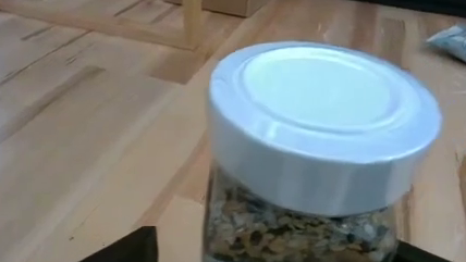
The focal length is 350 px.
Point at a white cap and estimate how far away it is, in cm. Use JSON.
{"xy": [326, 119], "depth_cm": 6.7}
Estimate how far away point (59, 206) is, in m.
0.191
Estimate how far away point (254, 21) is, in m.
0.387
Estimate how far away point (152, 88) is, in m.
0.279
